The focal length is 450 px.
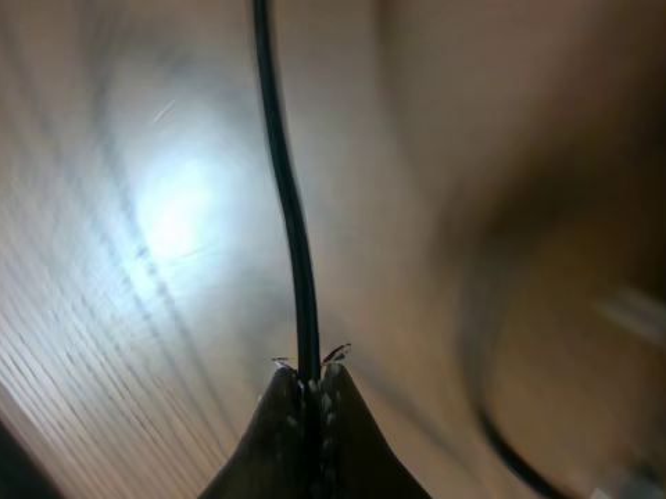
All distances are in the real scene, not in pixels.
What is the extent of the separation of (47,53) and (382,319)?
6.16 inches

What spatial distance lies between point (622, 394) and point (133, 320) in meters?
0.193

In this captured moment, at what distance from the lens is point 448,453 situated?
18.9 cm

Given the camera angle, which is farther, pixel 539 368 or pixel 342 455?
pixel 539 368

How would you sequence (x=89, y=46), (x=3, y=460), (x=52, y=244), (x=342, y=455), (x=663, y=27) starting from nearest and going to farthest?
(x=342, y=455)
(x=663, y=27)
(x=89, y=46)
(x=52, y=244)
(x=3, y=460)

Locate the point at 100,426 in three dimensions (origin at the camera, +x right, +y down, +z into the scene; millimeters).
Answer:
(-113, 86, 211)

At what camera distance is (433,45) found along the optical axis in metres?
0.139

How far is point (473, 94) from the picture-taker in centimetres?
14.2

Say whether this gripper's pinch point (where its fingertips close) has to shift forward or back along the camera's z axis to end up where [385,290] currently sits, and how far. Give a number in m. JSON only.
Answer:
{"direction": "forward", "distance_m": 0.073}

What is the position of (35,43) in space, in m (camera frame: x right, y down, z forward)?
(-0.107, -0.074, 0.154)

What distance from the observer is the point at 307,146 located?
0.154 m

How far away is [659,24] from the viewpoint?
0.130 m

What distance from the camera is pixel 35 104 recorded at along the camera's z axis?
6.36 inches

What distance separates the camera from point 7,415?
21.8 cm

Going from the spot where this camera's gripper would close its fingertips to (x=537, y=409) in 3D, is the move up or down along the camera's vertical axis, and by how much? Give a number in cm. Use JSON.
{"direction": "down", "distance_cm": 2.7}

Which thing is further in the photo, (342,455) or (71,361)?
(71,361)

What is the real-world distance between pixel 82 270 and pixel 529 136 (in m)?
0.177

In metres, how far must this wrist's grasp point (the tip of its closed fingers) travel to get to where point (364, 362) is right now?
0.087

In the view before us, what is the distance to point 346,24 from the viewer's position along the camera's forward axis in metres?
0.140

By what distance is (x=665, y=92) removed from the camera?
13.6 centimetres

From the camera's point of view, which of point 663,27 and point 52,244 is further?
point 52,244

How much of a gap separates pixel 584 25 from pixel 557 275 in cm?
7.7

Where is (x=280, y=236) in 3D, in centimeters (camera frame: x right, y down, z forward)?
(-2.0, -0.5, 16.7)

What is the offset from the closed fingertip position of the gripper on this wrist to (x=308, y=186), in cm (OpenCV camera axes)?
(-0.2, -5.7, 6.4)

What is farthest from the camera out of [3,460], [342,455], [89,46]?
[3,460]

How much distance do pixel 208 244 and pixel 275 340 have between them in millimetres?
47

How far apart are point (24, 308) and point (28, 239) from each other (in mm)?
36
